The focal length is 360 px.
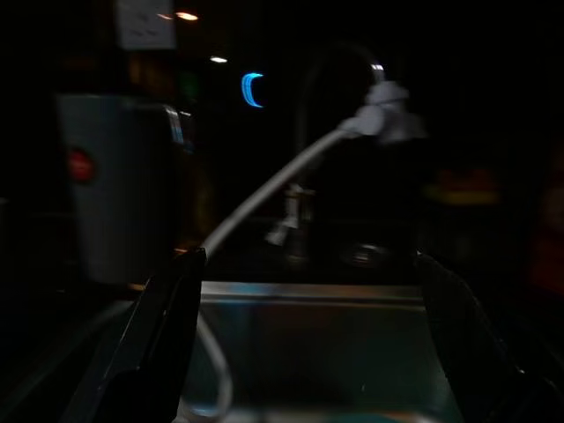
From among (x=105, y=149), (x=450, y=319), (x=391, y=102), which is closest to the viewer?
(x=450, y=319)

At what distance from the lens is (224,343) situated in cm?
47.5

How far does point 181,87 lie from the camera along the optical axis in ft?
1.59

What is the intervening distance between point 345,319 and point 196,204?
25.8cm

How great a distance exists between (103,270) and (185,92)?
0.853ft

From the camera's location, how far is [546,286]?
44.3 centimetres

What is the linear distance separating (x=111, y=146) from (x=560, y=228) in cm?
54.5

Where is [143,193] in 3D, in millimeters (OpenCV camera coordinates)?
(-175, -19, 444)

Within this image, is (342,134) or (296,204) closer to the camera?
(342,134)

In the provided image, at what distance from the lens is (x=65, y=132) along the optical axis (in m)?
0.42

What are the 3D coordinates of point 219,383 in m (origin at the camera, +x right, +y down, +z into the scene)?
(-0.083, 0.232, 0.466)

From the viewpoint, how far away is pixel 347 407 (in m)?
0.48

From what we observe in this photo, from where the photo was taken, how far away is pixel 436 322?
95 millimetres

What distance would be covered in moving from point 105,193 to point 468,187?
47.1cm

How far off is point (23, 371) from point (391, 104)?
1.421ft

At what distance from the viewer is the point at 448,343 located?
0.285ft

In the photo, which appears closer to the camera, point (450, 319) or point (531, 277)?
point (450, 319)

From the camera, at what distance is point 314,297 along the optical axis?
482 millimetres

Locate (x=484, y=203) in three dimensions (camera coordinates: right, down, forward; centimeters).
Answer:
(27.4, -0.7, 47.7)

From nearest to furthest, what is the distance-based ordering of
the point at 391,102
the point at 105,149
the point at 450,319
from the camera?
the point at 450,319
the point at 391,102
the point at 105,149

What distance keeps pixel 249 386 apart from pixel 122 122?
377mm

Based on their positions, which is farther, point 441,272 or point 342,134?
point 342,134

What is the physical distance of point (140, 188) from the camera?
439 millimetres
